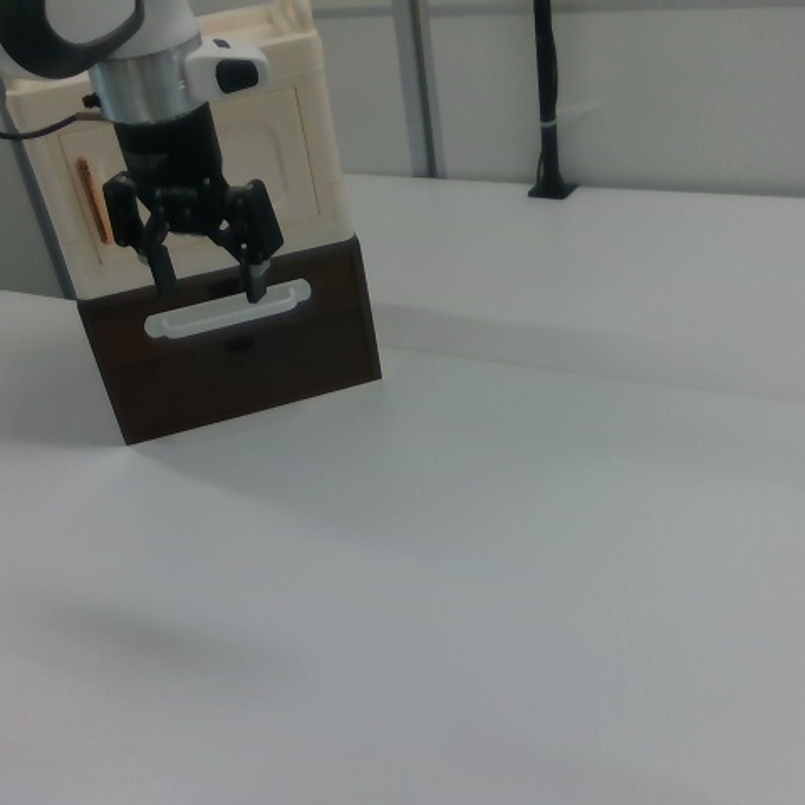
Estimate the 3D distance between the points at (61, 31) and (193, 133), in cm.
14.8
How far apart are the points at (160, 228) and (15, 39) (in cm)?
22.8
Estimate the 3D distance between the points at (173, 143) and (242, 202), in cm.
6.7
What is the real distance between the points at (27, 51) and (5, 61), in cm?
1.9
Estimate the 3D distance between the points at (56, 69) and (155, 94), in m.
0.094
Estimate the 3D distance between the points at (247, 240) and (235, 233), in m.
0.017
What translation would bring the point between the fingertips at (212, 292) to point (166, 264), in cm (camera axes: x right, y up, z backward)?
-4.1, 2.6, -0.7
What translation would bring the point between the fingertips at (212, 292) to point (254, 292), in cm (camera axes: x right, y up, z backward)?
4.1, -0.3, 3.0
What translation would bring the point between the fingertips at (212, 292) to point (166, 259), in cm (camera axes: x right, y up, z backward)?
-4.1, 3.0, -0.6
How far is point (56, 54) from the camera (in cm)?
65.1
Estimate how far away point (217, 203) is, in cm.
81.3
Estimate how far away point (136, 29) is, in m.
0.706
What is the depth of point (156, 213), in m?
0.832
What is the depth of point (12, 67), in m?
0.657
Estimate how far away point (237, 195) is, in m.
0.798
